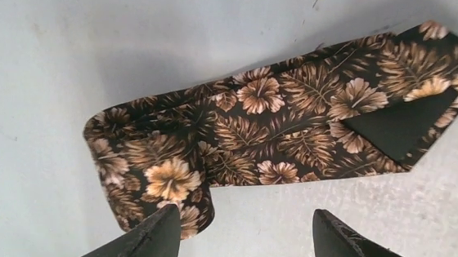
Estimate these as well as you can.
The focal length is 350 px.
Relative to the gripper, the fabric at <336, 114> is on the right.
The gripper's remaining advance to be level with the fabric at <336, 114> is 2.3 in.
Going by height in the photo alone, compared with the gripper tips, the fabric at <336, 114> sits higher.
